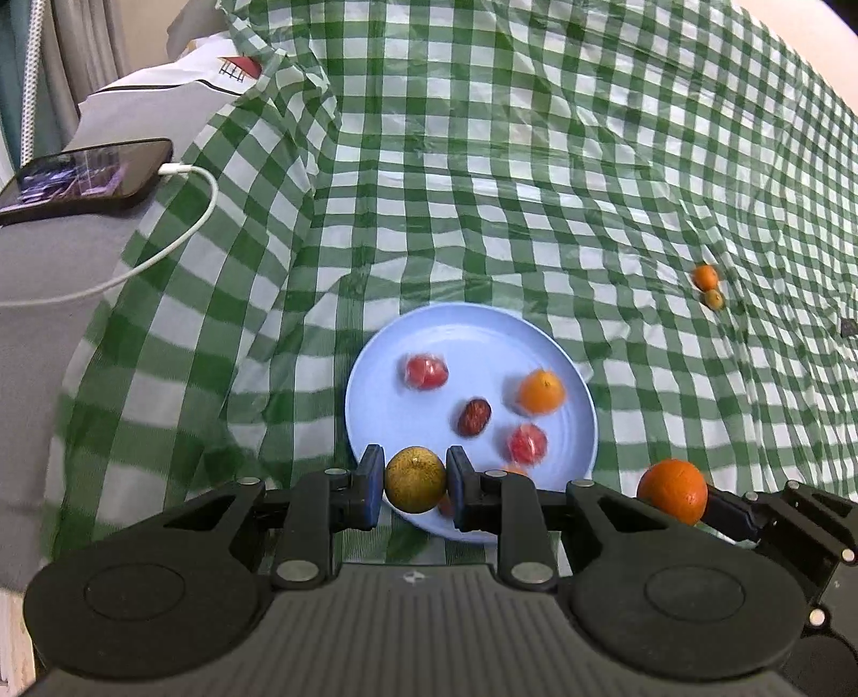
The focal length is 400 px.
1. Does the wrapped orange fruit near (540, 391) have a width larger than 50mm?
No.
2. Can you measure the cloth near (536, 161) to the yellow-green round fruit near (415, 480)? Answer in a sentence.
The Euclidean distance from the cloth to the yellow-green round fruit near (415, 480) measures 547mm.
3. Please estimate how far the dark date near (473, 417) lies from the light blue plate near (483, 333). Answer in a sentence.
The straight-line distance between the dark date and the light blue plate is 87mm.
4. Can you tell me whether the dark date or the yellow-green round fruit near (415, 480) is closer to the camera? Answer in a sentence.
Looking at the dark date and the yellow-green round fruit near (415, 480), the camera sits closer to the yellow-green round fruit.
5. Which is further into the scene, the cloth or the light blue plate? Answer in a sentence.
For the cloth versus the light blue plate, the deeper object is the cloth.
